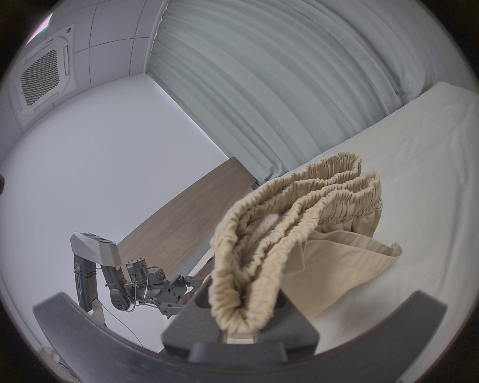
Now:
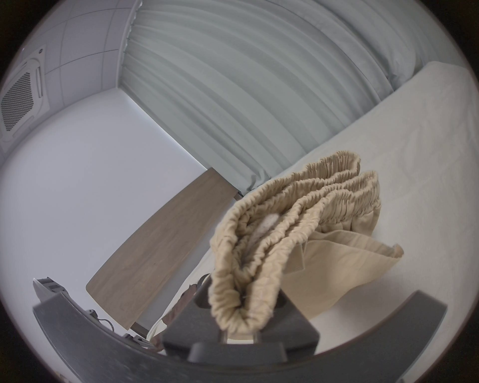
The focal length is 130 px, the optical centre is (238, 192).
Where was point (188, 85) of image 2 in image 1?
[220, 80]
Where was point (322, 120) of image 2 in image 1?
[337, 124]
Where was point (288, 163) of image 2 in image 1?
[304, 159]
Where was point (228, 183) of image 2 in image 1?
[247, 172]
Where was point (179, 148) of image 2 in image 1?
[205, 136]
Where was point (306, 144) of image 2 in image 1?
[322, 144]
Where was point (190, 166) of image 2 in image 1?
[214, 154]
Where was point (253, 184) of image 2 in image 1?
[270, 176]
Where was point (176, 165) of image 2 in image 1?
[202, 151]
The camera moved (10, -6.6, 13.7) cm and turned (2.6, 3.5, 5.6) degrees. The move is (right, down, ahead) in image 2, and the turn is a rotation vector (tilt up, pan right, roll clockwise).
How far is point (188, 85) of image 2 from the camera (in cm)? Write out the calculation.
In image 1: (220, 80)
Lens distortion: too large to triangulate
Depth ≈ 87.8 cm
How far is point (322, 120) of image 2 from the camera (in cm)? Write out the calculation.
In image 1: (337, 124)
Lens distortion: too large to triangulate
Depth ≈ 66.7 cm
